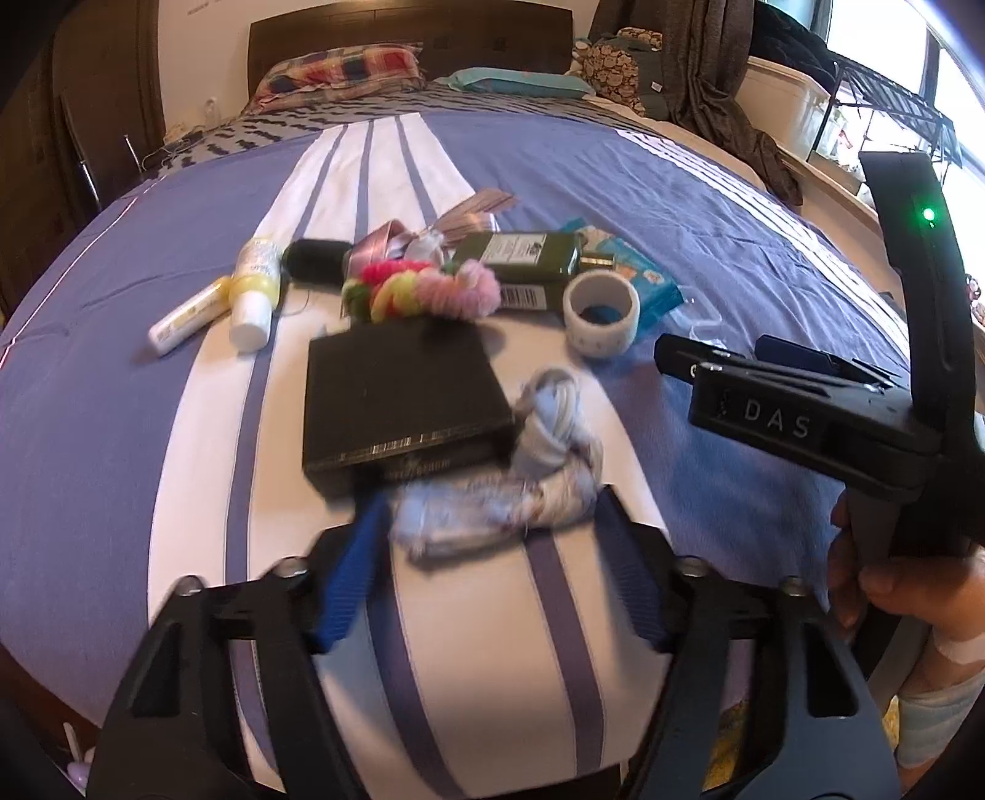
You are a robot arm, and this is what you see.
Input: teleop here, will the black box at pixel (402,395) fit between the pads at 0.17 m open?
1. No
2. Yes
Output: 2
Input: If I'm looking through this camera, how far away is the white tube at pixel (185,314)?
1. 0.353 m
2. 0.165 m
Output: 2
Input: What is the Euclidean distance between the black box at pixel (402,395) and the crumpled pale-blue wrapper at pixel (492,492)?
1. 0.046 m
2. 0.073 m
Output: 1
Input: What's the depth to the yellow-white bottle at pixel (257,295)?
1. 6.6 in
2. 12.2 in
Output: 1
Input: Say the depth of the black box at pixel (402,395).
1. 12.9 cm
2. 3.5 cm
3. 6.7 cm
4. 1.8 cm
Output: 1
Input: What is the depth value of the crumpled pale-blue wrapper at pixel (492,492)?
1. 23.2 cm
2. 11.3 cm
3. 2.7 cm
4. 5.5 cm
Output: 2
